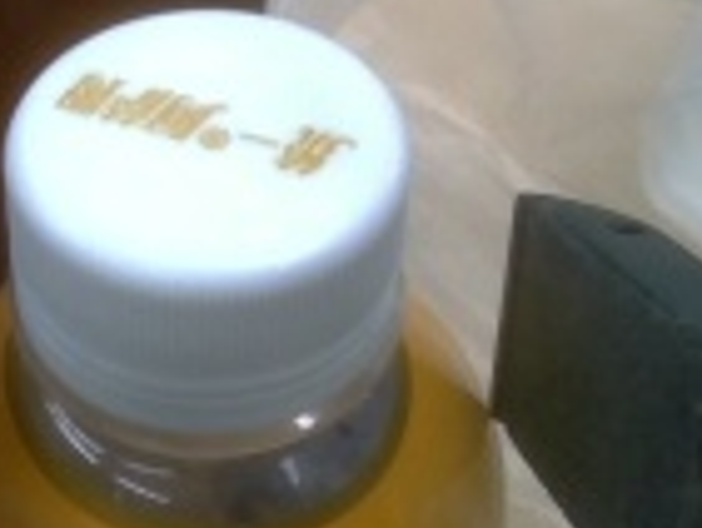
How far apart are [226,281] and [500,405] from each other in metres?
0.04

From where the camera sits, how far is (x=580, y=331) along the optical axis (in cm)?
9.3

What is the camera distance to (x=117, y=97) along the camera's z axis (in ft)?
0.26

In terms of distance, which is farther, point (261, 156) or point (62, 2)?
point (62, 2)

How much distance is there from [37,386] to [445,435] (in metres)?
0.03

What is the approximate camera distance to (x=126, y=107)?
0.08 metres

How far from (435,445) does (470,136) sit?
242 millimetres

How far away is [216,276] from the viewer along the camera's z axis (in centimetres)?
7.0

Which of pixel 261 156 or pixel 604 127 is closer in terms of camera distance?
pixel 261 156

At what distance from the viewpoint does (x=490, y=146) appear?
31.8 centimetres

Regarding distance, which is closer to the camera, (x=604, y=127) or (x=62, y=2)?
(x=62, y=2)

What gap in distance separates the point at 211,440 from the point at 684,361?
1.31 inches

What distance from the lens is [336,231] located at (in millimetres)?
74

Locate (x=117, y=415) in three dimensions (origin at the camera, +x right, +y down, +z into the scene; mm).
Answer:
(-18, 12, 81)

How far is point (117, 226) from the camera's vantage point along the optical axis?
0.07 metres

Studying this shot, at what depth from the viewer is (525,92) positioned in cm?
30.9

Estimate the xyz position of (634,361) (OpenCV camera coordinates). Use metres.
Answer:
(0.020, 0.007, 0.087)
